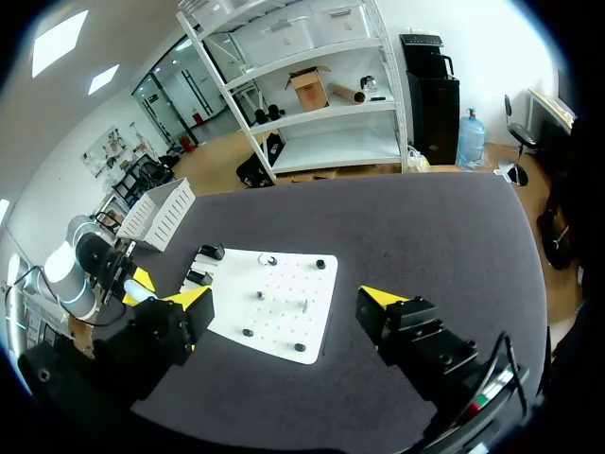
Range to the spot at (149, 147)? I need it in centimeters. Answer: 357.3 cm.
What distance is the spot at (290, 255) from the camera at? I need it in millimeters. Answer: 318 mm.
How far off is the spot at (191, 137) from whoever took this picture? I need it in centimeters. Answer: 387.2 cm.
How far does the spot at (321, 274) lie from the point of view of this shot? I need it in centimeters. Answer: 27.6 cm.
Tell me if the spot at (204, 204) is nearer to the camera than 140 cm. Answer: Yes.
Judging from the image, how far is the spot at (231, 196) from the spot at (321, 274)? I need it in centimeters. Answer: 35.4 cm.
